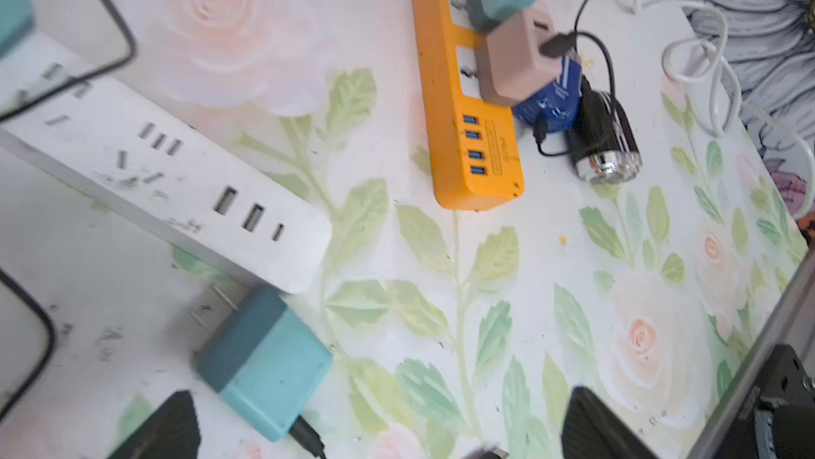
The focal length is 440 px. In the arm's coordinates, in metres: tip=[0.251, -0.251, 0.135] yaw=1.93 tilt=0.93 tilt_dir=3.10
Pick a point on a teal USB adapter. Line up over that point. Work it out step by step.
Teal USB adapter: at (268, 364)
Going straight down, the gripper lands at: (267, 382)
Gap right in the picture ≈ -0.001 m
Gap up in the picture ≈ 0.007 m
Picture right, in the arm's axes = (cos(yaw), sin(yaw)) = (cos(1.93), sin(1.93)) = (-0.352, 0.936)
Picture up, in the arm's axes = (-sin(yaw), cos(yaw)) = (-0.936, -0.352)
Move = gap right × picture right + gap up × picture up = -0.001 × (-0.352, 0.936) + 0.007 × (-0.936, -0.352) = (-0.006, -0.003) m
New position = tip + move = (0.251, -0.251) + (-0.006, -0.003) = (0.245, -0.254) m
Distance to move = √((-0.006)² + (-0.003)²) = 0.007 m
Already lined up (within 0.02 m)? 0.007 < 0.02, so yes
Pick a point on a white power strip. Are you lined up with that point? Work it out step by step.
White power strip: at (149, 166)
Going straight down, the gripper lands at: (267, 382)
Gap right in the picture ≈ -0.056 m
Gap up in the picture ≈ 0.081 m
Picture right, in the arm's axes = (cos(yaw), sin(yaw)) = (cos(1.93), sin(1.93)) = (-0.352, 0.936)
Picture up, in the arm's axes = (-sin(yaw), cos(yaw)) = (-0.936, -0.352)
Move = gap right × picture right + gap up × picture up = -0.056 × (-0.352, 0.936) + 0.081 × (-0.936, -0.352) = (-0.056, -0.081) m
New position = tip + move = (0.251, -0.251) + (-0.056, -0.081) = (0.195, -0.332) m
Distance to move = √((-0.056)² + (-0.081)²) = 0.098 m
Lined up (within 0.02 m)? 0.098 ≥ 0.02, so no
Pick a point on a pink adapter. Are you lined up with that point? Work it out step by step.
Pink adapter: at (519, 70)
Going straight down, the gripper lands at: (267, 382)
Gap right in the picture ≈ 0.130 m
Gap up in the picture ≈ 0.157 m
Picture right, in the arm's axes = (cos(yaw), sin(yaw)) = (cos(1.93), sin(1.93)) = (-0.352, 0.936)
Picture up, in the arm's axes = (-sin(yaw), cos(yaw)) = (-0.936, -0.352)
Move = gap right × picture right + gap up × picture up = 0.130 × (-0.352, 0.936) + 0.157 × (-0.936, -0.352) = (-0.193, 0.066) m
New position = tip + move = (0.251, -0.251) + (-0.193, 0.066) = (0.058, -0.185) m
Distance to move = √((-0.193)² + 0.066²) = 0.204 m
Lined up (within 0.02 m)? 0.204 ≥ 0.02, so no
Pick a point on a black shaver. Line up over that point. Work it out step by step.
Black shaver: at (605, 146)
Going straight down, the gripper lands at: (267, 382)
Gap right in the picture ≈ 0.251 m
Gap up in the picture ≈ 0.147 m
Picture right, in the arm's axes = (cos(yaw), sin(yaw)) = (cos(1.93), sin(1.93)) = (-0.352, 0.936)
Picture up, in the arm's axes = (-sin(yaw), cos(yaw)) = (-0.936, -0.352)
Move = gap right × picture right + gap up × picture up = 0.251 × (-0.352, 0.936) + 0.147 × (-0.936, -0.352) = (-0.226, 0.183) m
New position = tip + move = (0.251, -0.251) + (-0.226, 0.183) = (0.025, -0.068) m
Distance to move = √((-0.226)² + 0.183²) = 0.291 m
Already lined up (within 0.02 m)? 0.291 ≥ 0.02, so no
